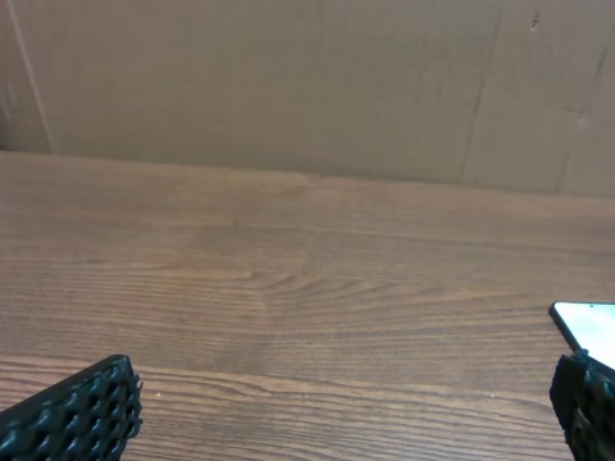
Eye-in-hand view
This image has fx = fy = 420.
<question>In order to align with the phone, should the arm translate left or right? Tell me briefly.</question>
<answer>The phone lies to the gripper's right.</answer>
<question>What's the remaining forward stroke to the phone? Tell me briefly.</question>
<answer>Depth-wise, along the approach, the phone lies in front of the fingers by 207 mm.</answer>
